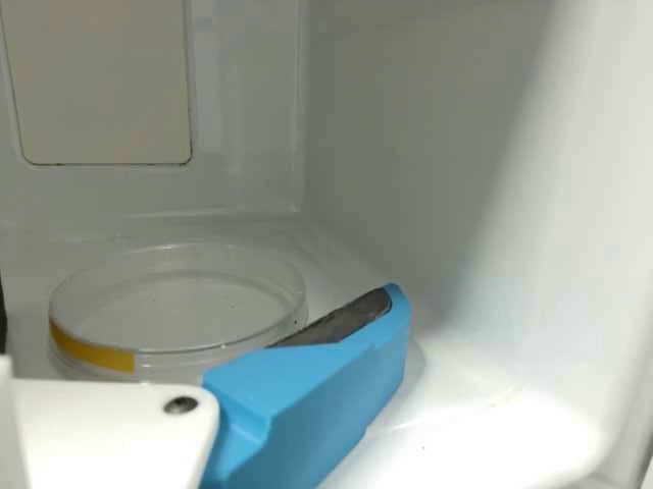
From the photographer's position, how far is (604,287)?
131 mm

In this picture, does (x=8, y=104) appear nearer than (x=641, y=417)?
No

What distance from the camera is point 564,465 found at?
130 mm

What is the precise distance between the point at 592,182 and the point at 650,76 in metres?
0.030

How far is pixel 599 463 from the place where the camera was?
0.443 ft

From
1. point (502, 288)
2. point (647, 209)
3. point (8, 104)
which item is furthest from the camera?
point (8, 104)

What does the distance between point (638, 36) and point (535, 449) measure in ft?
0.377

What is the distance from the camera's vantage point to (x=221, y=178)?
334mm

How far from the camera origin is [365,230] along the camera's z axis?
0.267m

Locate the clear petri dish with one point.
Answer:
(179, 307)

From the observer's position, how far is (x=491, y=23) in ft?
0.536

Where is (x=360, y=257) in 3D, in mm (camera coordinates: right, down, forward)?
(21, 8, 276)

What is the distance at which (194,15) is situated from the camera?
0.292 m

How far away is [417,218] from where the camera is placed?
0.712 feet

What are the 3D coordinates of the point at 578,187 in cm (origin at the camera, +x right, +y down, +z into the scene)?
(7.4, -1.6, 13.6)

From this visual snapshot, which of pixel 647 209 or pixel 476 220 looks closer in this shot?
pixel 647 209

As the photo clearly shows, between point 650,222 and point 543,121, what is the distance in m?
0.046

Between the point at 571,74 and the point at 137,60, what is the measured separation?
255 millimetres
